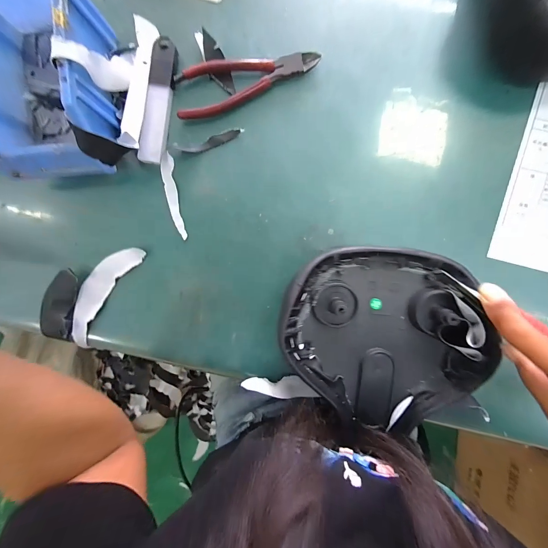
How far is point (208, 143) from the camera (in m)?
0.293
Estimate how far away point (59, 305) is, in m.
0.302
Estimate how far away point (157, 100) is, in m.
0.288
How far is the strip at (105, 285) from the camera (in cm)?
30.8
